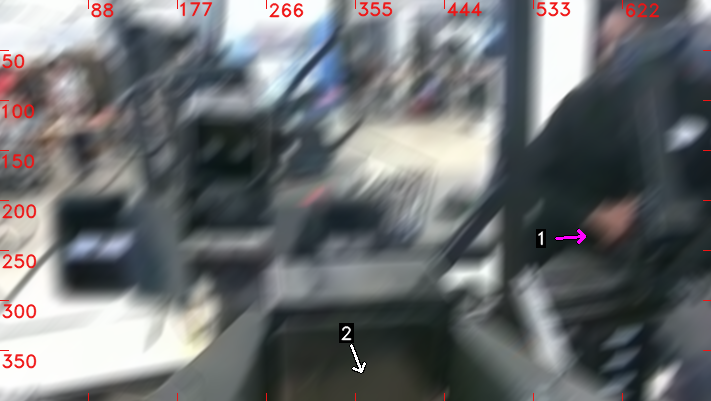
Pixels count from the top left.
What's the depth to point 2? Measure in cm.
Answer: 9.6 centimeters
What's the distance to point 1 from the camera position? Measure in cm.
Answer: 142.0 centimeters
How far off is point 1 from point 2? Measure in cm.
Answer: 145.8 centimeters
